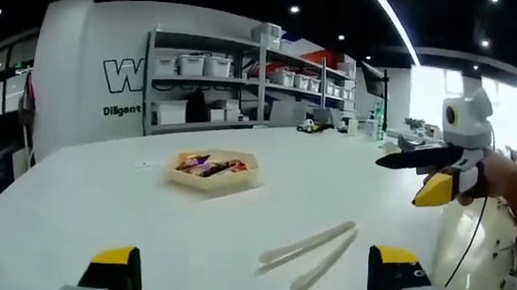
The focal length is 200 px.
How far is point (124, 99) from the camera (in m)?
2.054
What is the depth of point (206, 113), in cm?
254.1
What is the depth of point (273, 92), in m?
3.204
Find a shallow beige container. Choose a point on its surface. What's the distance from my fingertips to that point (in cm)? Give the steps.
Where the fingertips would meet: at (250, 239), depth ≈ 12.4 cm
Shallow beige container: at (226, 180), depth ≈ 34.6 cm
Forward = object depth − fingertip depth = 34.6 − 12.4 = 22.2 cm
Right of the fingertips ≈ -4.6 cm
Down from the fingertips ≈ -1.9 cm
Straight-line distance = √(forward² + right² + down²) = √(22.2² + (-4.6)² + (-1.9)²) = 22.8 cm
